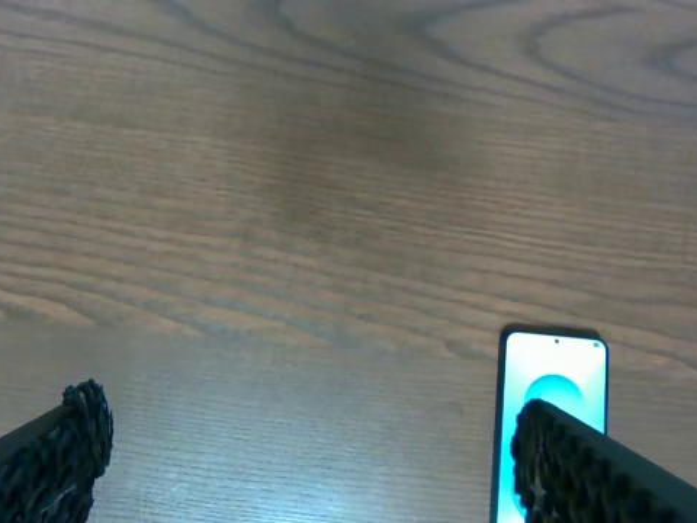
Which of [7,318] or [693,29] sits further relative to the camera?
[693,29]

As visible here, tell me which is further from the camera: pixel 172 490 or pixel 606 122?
pixel 606 122

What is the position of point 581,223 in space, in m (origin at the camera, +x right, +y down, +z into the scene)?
(0.173, -0.029, 0.364)

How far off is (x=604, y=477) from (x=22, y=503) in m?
0.091

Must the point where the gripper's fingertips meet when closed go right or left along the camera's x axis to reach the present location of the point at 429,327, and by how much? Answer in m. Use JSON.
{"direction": "right", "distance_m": 0.064}

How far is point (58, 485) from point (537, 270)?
33.5 centimetres

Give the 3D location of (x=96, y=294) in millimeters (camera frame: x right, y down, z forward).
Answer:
(-173, 22, 310)

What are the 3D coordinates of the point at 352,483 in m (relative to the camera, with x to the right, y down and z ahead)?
(0.002, 0.149, 0.317)

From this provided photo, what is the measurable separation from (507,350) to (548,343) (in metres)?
0.029

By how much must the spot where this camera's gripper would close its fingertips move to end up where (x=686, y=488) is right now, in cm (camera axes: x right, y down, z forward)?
(5.4, -0.3, -2.8)

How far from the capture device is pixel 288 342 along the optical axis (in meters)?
0.324

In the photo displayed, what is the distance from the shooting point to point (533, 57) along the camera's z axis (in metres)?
0.378

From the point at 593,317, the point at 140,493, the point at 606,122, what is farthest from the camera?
the point at 606,122

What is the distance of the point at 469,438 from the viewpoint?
13.05 inches

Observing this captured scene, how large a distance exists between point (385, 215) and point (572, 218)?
14.1cm

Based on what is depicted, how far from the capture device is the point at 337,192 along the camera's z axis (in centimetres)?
34.2

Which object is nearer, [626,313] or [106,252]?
[106,252]

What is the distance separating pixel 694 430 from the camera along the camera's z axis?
0.353 m

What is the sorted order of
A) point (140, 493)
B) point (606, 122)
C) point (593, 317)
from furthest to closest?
1. point (606, 122)
2. point (593, 317)
3. point (140, 493)

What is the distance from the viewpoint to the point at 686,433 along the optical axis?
352 millimetres

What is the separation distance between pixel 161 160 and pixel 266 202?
0.081 meters

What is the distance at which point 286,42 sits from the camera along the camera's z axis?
0.353 meters

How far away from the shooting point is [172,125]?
1.091 feet

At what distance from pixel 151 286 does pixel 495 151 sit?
0.269 m

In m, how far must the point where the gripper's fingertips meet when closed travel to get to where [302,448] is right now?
0.240

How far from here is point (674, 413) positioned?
353mm

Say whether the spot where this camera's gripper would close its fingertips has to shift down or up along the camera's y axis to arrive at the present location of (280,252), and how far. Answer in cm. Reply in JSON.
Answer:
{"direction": "up", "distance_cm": 4.1}
